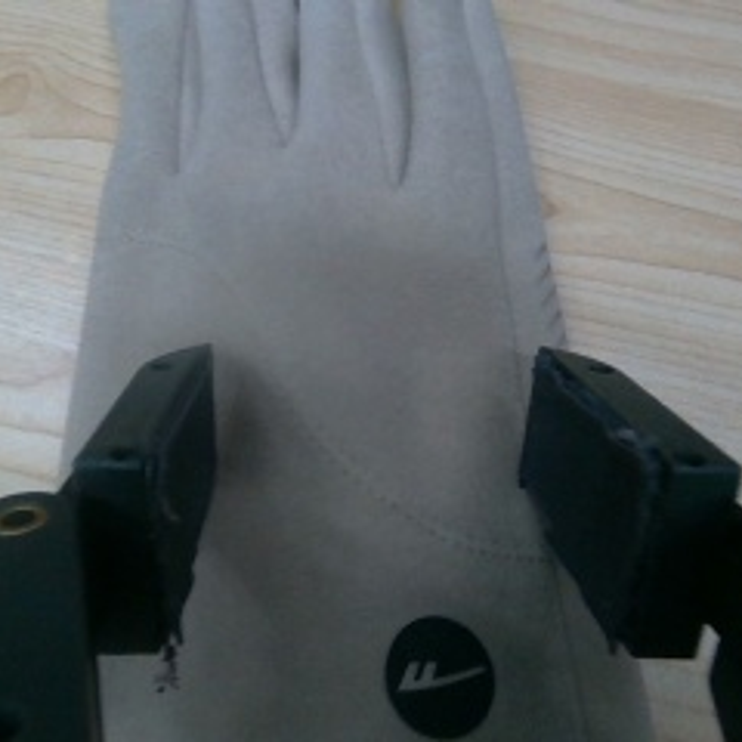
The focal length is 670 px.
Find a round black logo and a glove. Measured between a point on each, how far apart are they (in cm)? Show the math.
Round black logo: pixel (440, 669), depth: about 7.9 cm
Glove: pixel (323, 227), depth: about 10.6 cm
Difference across the image: about 6.0 cm
Depth difference = 10.6 - 7.9 = 2.7 cm
Distance = sqrt(difference across the image^2 + depth difference^2) = sqrt(6.0^2 + 2.7^2) = 6.6 cm
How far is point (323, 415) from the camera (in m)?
0.094
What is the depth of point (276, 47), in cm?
13.7
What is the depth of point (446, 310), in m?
0.101
